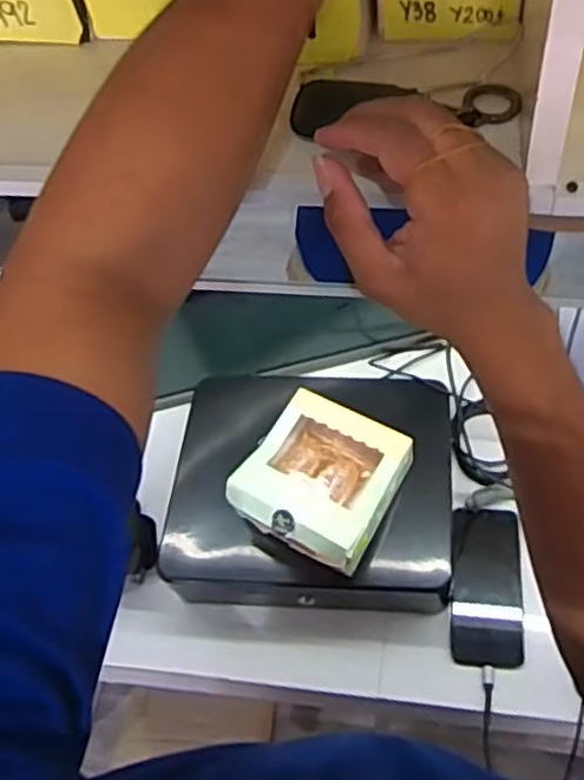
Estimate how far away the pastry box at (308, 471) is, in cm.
73.2
